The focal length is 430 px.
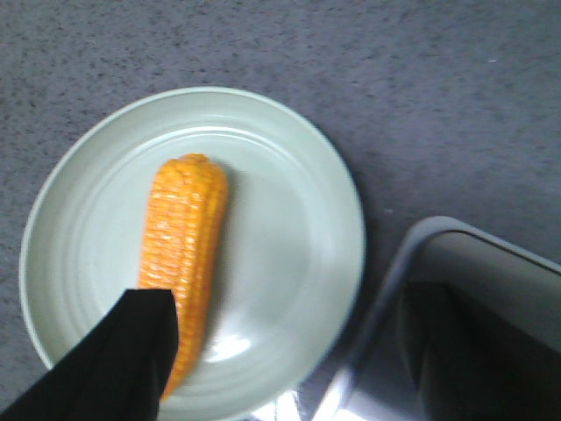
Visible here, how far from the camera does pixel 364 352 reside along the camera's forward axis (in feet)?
0.749

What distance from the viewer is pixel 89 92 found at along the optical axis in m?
0.302

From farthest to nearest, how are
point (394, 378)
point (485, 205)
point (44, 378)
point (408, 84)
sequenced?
point (408, 84)
point (485, 205)
point (394, 378)
point (44, 378)

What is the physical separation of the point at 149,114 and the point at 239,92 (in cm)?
6.0

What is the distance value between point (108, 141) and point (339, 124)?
0.482 feet

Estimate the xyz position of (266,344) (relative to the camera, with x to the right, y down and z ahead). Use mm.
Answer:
(-7, 82, 248)

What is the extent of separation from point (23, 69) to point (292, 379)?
0.279 m

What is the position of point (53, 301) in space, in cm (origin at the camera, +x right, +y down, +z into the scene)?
(-13.2, 5.9, 25.5)

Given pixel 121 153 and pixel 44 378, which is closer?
pixel 44 378

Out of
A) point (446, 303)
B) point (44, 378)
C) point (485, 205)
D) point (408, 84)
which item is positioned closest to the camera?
point (44, 378)

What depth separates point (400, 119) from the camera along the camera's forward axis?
27.9 centimetres

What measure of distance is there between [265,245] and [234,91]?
9.4cm

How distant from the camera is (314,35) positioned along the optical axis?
0.971ft

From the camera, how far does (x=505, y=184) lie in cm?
26.5

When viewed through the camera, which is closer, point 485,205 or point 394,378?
point 394,378

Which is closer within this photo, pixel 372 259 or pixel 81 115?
pixel 372 259

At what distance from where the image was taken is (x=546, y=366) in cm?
7.2

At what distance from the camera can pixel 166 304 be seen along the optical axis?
0.095 meters

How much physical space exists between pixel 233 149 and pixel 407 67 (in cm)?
12.7

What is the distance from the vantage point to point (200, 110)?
10.68 inches

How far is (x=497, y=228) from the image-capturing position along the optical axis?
259 mm

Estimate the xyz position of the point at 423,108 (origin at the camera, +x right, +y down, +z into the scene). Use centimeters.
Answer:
(9.4, -5.9, 28.0)

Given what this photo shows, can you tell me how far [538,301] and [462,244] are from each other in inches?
1.74
